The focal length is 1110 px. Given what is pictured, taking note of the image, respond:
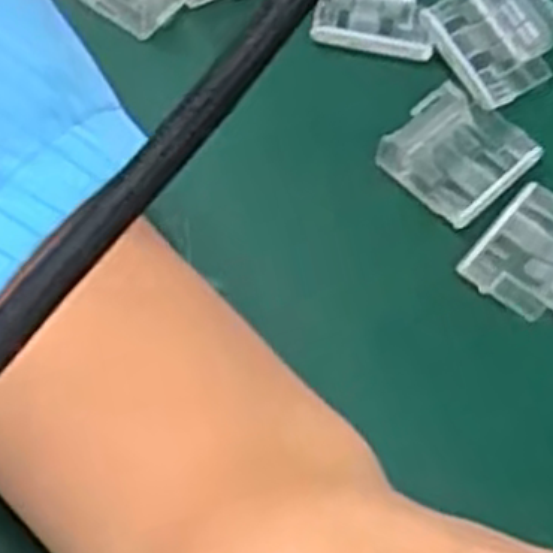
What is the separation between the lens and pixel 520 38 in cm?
26.4

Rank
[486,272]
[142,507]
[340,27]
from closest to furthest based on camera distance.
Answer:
[142,507], [486,272], [340,27]

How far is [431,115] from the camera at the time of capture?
0.248m

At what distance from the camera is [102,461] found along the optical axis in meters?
0.162

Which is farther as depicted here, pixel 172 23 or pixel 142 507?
pixel 172 23

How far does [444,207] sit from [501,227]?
1.3 centimetres

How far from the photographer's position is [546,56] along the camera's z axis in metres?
0.268

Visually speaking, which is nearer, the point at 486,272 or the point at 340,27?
the point at 486,272

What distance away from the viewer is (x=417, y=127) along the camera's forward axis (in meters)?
0.245

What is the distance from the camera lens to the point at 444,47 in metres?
0.260

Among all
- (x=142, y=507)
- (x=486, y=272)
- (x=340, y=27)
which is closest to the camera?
(x=142, y=507)

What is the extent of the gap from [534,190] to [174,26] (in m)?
0.094

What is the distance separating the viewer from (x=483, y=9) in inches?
10.48

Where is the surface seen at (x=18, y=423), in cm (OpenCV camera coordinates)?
(-3.9, 2.2, 16.6)

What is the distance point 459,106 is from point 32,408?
13.0 cm

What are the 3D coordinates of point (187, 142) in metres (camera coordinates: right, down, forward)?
(-0.011, -0.017, 0.140)

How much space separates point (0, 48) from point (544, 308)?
0.398ft

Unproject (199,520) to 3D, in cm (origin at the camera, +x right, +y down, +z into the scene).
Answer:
(-1.1, 3.5, 15.8)

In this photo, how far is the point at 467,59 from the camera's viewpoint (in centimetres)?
26.0

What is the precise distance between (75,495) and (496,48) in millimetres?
155

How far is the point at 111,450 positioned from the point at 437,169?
11.6 cm

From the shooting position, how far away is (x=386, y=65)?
0.266 metres
